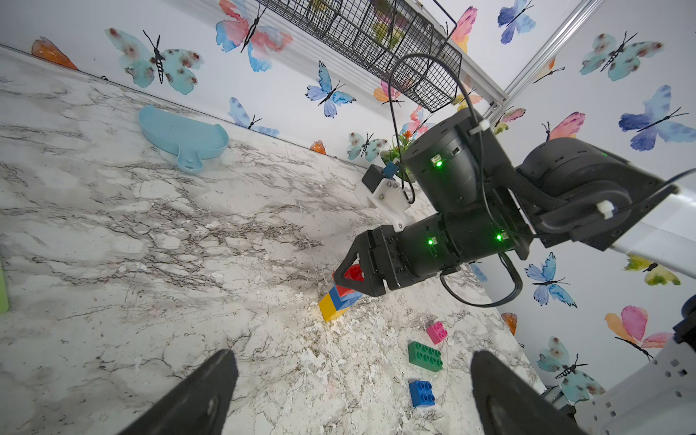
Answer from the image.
In image terms, the vertical direction the blue brick at (421, 388) must move to reach the yellow brick at (330, 313) is up.
Keeping the gripper fixed, to line up with it the yellow brick at (330, 313) would have to be pushed in this view to the right.
From the camera's view, the green brick at (426, 357) is located, with respect to the hand, on the right.
Looking at the gripper, you'd find the blue brick at (421, 388) off to the right in this shot.
